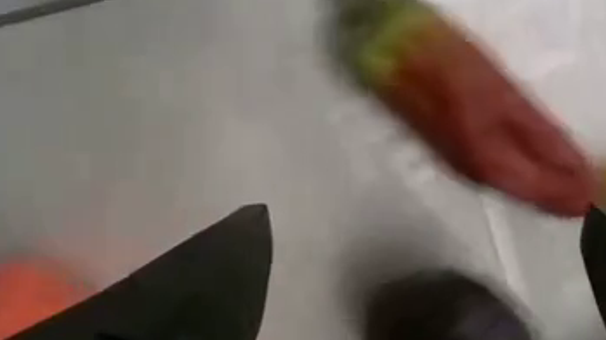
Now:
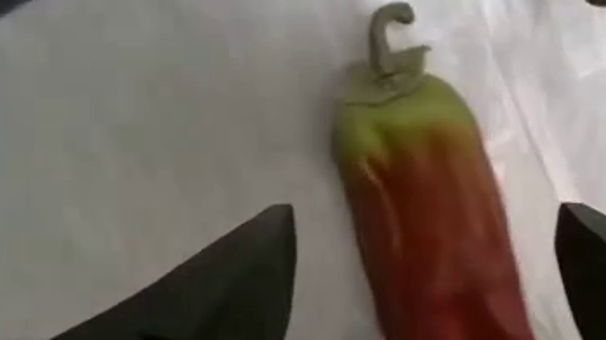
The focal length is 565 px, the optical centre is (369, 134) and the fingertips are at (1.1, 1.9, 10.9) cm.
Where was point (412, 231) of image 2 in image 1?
[435, 97]
